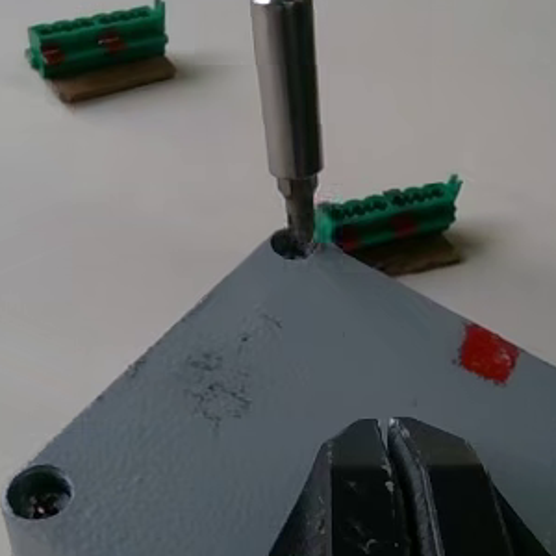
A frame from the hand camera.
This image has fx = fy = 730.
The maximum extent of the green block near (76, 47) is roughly 4.6 cm.
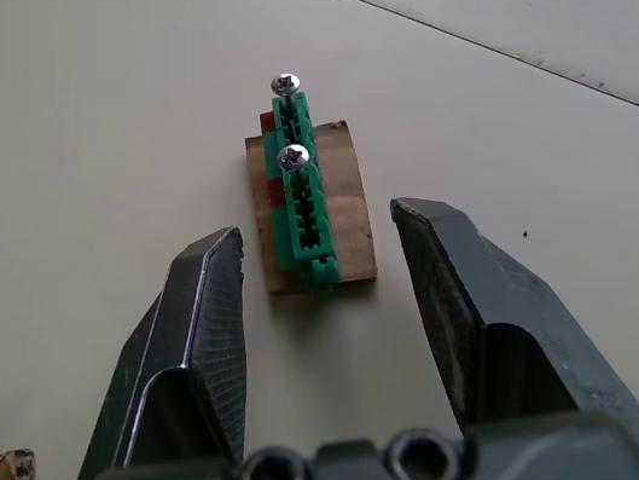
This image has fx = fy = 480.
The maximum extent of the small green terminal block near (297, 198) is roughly 4.3 cm.
